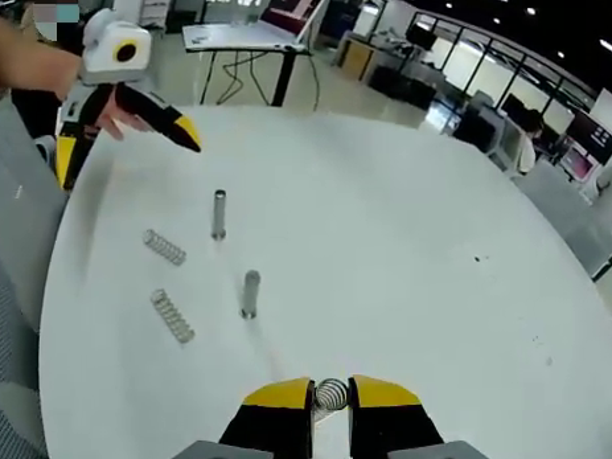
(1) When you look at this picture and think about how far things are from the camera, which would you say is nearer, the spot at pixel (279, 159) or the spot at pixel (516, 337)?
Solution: The spot at pixel (516, 337)
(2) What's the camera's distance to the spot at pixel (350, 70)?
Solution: ~180.5 inches
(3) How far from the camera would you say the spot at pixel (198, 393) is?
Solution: ~7.0 inches
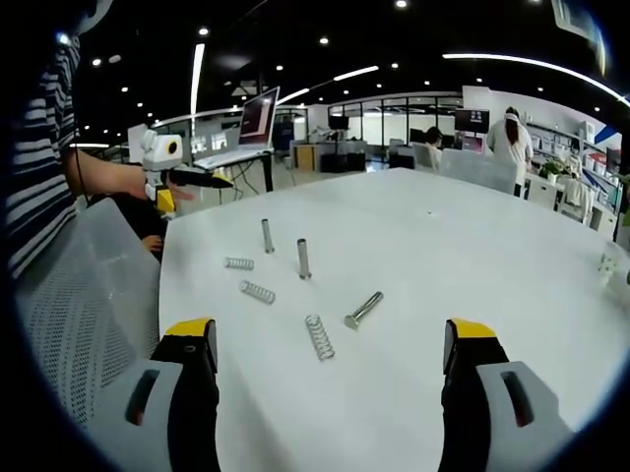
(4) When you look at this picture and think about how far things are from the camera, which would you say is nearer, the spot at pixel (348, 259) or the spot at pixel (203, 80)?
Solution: The spot at pixel (348, 259)
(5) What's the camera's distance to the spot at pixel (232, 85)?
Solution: ~147.5 inches
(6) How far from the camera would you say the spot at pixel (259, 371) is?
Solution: ~6.1 inches
